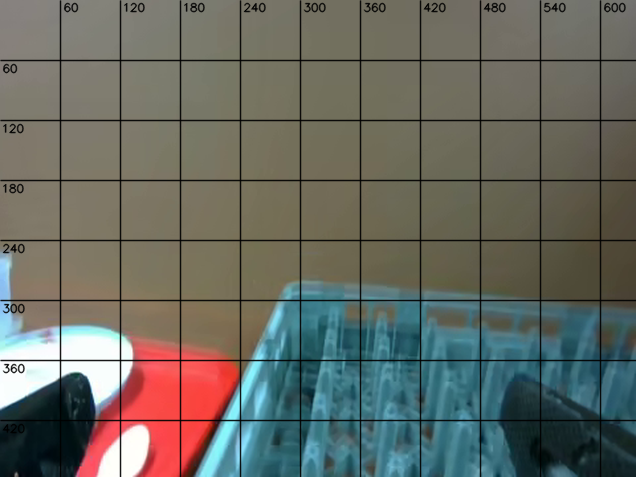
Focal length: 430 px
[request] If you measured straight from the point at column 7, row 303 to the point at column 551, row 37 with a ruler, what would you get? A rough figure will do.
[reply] 0.77 metres
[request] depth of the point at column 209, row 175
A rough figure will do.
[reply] 0.64 metres
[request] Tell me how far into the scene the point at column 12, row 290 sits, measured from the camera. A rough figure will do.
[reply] 0.70 metres
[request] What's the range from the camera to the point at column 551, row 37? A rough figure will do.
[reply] 0.52 metres
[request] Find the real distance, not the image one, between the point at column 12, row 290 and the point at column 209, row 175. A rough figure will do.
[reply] 0.40 metres
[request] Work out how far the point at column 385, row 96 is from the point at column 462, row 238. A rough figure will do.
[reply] 0.22 metres
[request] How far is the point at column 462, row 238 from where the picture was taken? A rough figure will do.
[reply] 0.60 metres
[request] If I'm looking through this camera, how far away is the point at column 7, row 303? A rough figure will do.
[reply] 0.55 metres
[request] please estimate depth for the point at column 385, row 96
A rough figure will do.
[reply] 0.57 metres
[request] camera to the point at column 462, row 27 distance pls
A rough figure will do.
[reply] 0.53 metres
